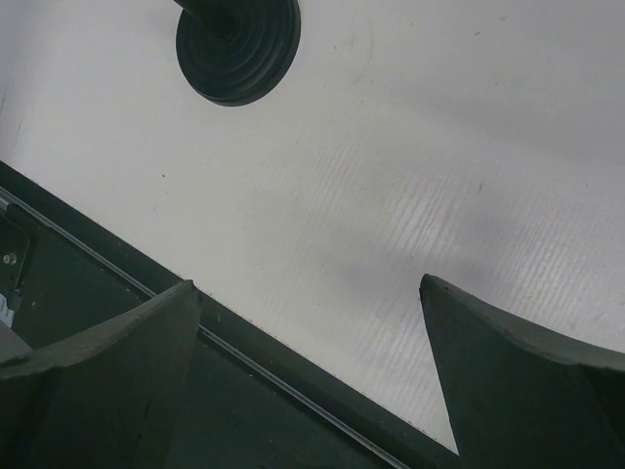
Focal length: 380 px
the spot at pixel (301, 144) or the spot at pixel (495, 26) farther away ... the spot at pixel (301, 144)
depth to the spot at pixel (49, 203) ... 41.2 cm
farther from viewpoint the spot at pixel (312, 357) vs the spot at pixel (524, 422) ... the spot at pixel (312, 357)
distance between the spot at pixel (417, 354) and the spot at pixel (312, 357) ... 7.9 cm
